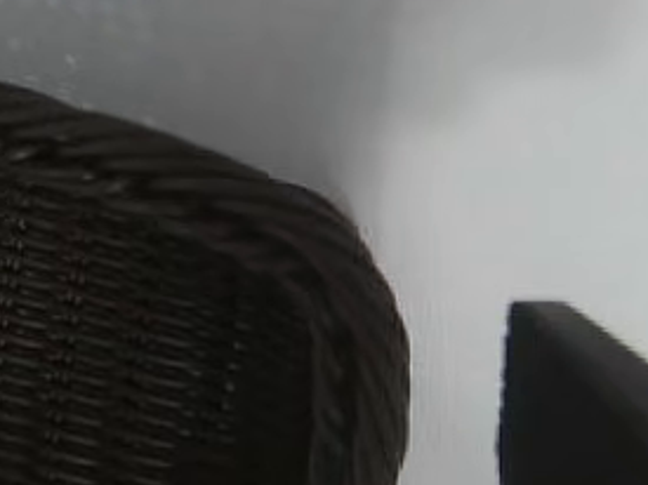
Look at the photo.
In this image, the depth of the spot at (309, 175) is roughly 0.324 m.
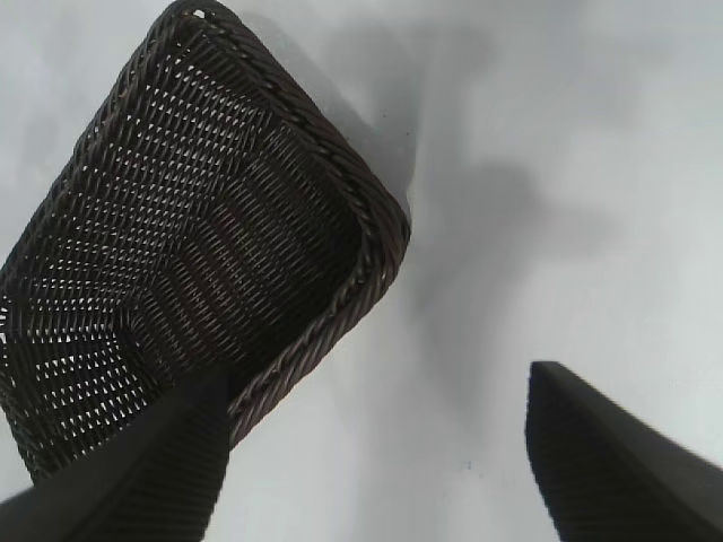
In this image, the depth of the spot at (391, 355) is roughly 0.340 m.
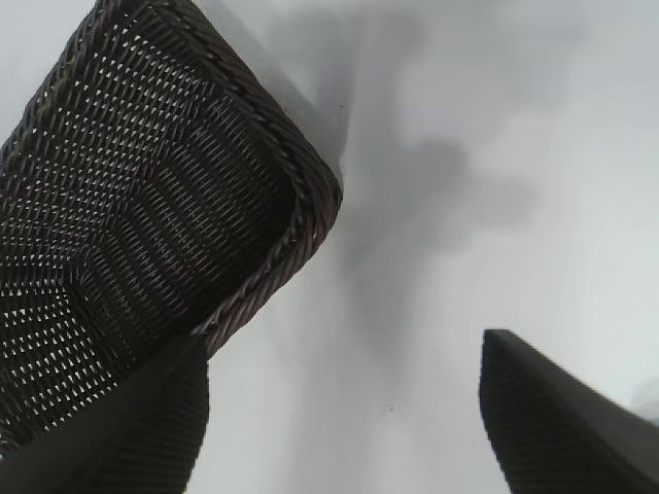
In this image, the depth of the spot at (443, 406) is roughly 0.307 m.
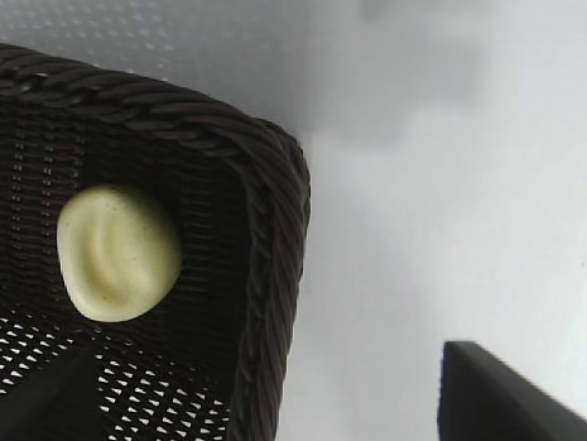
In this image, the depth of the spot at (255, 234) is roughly 0.200 m.
